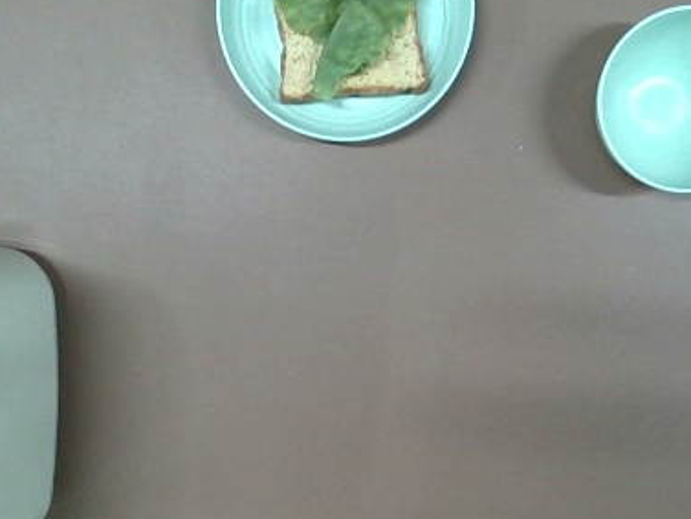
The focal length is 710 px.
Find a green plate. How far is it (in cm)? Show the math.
Pixel: (248, 33)
Endpoints: (217, 8), (473, 8)
Span in pixels = 473 - 217 = 256 px
Real span ≈ 19.9 cm
Distance = focal length · real span / span in pixels = 710 · 19.9 / 256 = 55.2 cm
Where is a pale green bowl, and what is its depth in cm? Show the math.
Pixel: (688, 88)
Endpoints: (689, 6), (689, 191)
Span in pixels = 191 - 6 = 185 px
Real span ≈ 13.7 cm
Distance = focal length · real span / span in pixels = 710 · 13.7 / 185 = 52.6 cm
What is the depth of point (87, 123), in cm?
58.2
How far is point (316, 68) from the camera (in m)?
0.544
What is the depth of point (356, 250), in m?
0.592
